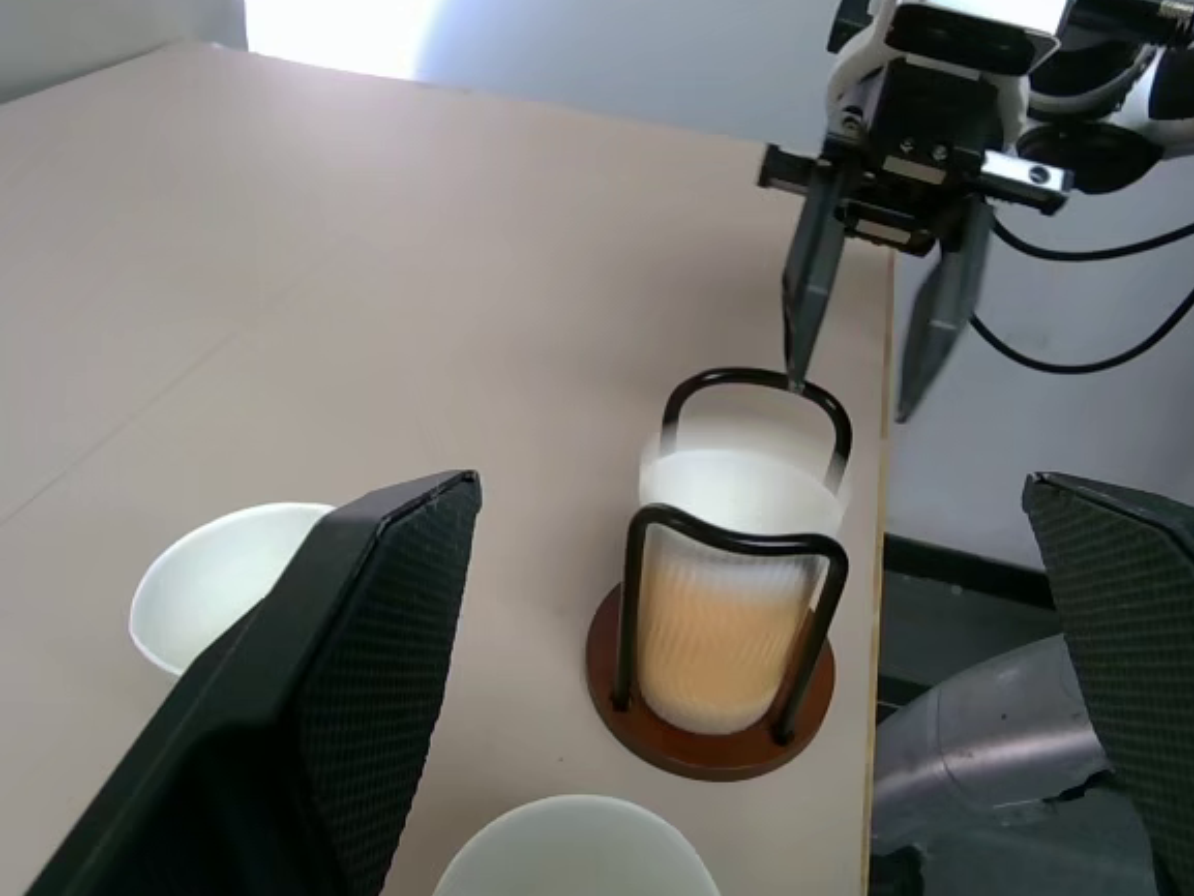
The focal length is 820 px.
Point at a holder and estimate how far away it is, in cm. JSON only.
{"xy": [741, 754], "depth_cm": 30.2}
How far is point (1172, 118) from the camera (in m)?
0.383
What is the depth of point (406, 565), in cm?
7.8
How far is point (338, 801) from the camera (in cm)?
6.5
